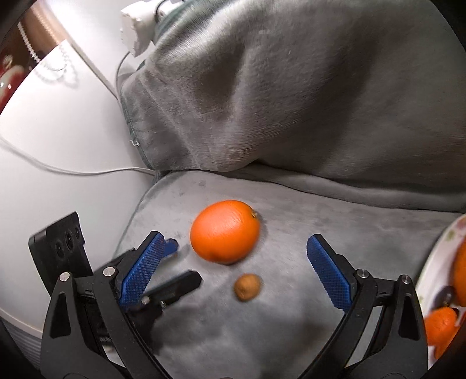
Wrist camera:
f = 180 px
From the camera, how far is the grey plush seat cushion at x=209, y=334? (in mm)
143 mm or so.
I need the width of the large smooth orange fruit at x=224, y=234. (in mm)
Just about 67 mm.
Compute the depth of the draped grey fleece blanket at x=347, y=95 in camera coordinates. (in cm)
9.2 cm or so.
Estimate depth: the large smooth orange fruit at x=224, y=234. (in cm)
15.6 cm.
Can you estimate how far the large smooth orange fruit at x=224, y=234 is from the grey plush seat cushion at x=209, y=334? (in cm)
roughly 12.1 cm
